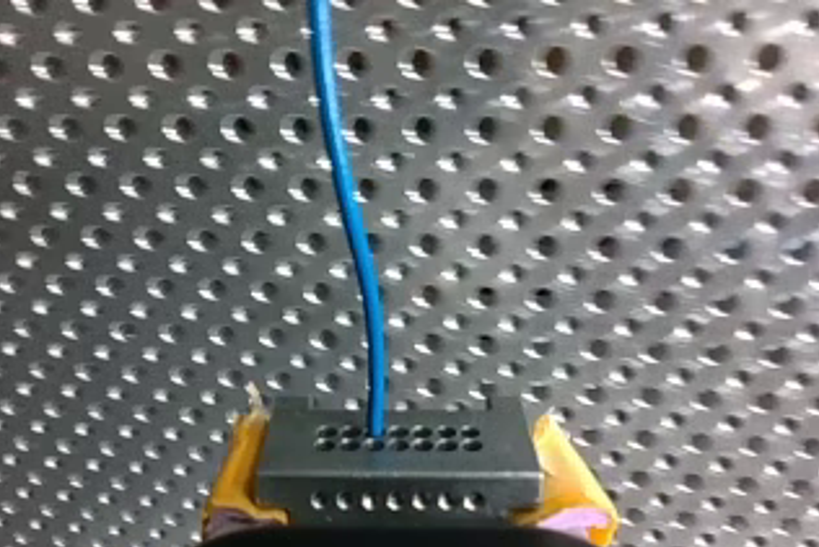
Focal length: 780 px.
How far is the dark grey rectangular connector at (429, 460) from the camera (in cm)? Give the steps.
True span ≈ 4.3 cm
Edge pixels: (260, 462), (537, 459)
Span in the image = √((537 − 260)² + (462 − 459)²) = 277 px
Depth = focal length × true span ÷ span in the image = 780 × 4.3 ÷ 277 = 12.1 cm
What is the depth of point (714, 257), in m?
0.26
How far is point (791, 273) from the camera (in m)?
0.26
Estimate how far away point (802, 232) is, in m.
0.25
